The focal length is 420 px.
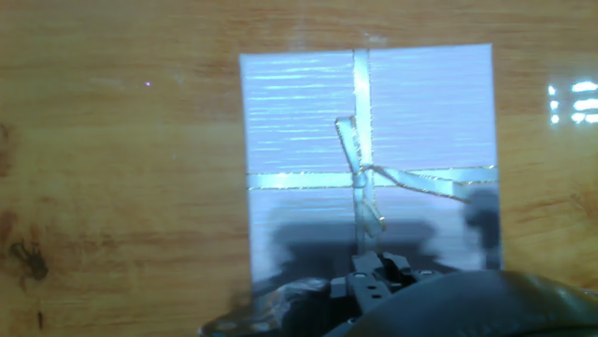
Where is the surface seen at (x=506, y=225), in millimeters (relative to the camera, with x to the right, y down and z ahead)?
(156, 41, 328)

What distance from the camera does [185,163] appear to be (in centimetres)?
32.5

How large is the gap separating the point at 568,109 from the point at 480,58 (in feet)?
0.421

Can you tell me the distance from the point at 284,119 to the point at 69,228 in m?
0.197

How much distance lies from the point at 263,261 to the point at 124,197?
140 mm

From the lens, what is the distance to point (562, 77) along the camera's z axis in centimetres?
32.9

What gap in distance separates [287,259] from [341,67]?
0.386 feet

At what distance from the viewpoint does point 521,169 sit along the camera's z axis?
1.077ft

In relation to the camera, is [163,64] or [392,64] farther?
[163,64]

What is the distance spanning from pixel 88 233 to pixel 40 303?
64 mm

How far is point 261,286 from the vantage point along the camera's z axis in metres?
0.250

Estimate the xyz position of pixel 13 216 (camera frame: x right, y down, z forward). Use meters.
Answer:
(-0.222, 0.034, 0.322)

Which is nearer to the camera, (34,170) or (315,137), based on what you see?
(315,137)

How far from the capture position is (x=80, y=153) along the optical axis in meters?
0.323

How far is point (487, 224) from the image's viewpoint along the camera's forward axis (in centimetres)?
25.0

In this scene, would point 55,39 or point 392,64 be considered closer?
point 392,64

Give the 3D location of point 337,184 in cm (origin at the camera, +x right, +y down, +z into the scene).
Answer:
(1.9, 0.8, 25.0)

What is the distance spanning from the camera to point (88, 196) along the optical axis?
0.324 m

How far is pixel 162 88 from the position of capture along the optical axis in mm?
324

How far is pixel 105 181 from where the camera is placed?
32.4 cm

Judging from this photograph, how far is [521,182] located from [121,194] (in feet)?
1.008
